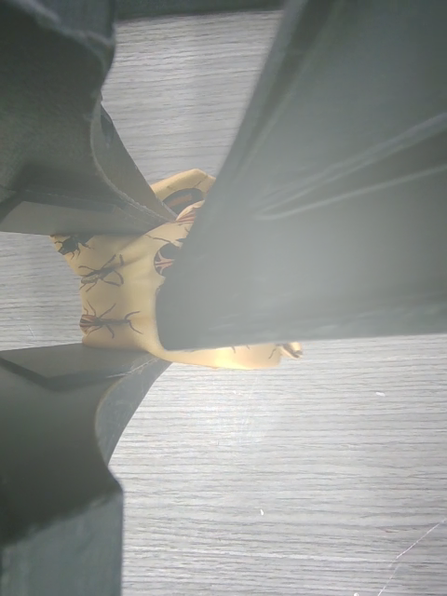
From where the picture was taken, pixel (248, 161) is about 0.066 m away.
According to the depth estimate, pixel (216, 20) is 0.162 m from the camera.
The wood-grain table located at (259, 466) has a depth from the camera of 0.158 m.
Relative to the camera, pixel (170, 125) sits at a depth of 0.164 m.
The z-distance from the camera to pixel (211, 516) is 0.160 m.
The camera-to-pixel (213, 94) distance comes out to 0.162 m.
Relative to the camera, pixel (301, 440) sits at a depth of 0.157 m.
